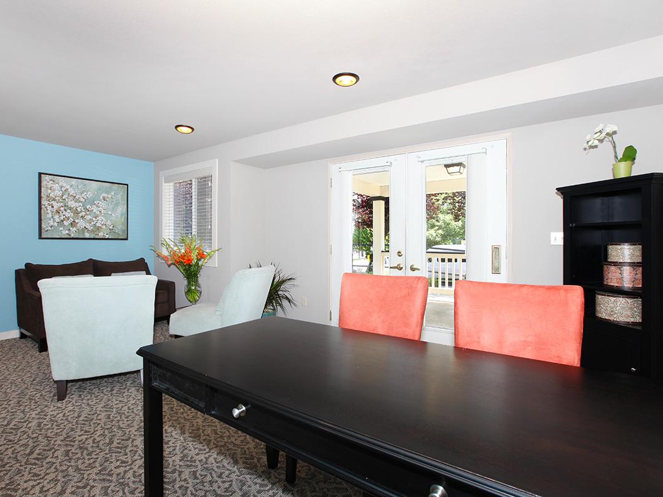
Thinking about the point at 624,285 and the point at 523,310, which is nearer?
the point at 523,310

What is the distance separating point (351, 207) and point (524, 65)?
2.20 metres

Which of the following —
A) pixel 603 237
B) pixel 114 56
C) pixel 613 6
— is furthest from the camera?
pixel 603 237

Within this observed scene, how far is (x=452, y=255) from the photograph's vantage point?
3674 millimetres

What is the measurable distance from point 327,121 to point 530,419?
10.8ft

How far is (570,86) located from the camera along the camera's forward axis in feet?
8.34

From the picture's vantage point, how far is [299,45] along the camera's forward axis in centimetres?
232

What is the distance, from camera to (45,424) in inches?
90.5

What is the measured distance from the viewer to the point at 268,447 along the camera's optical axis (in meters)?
1.88

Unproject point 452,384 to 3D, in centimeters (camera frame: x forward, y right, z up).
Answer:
(108, 35, -39)

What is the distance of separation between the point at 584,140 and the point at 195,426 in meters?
3.58

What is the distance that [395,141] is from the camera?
364cm

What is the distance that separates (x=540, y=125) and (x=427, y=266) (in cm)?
157

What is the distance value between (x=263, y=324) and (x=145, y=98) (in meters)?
2.50

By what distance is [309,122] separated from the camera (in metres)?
3.78

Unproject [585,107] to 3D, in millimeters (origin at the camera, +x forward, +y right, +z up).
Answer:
(2794, 1861, 1037)

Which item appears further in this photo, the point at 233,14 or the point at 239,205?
the point at 239,205

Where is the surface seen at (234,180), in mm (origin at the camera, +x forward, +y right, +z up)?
(4646, -1247, 872)

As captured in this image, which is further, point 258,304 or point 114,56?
point 258,304

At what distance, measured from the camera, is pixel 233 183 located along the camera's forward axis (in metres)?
4.64

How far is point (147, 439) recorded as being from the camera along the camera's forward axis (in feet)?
4.25

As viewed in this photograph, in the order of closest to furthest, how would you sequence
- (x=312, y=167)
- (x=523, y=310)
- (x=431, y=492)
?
(x=431, y=492) → (x=523, y=310) → (x=312, y=167)

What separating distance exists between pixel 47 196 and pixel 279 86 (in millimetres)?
3655
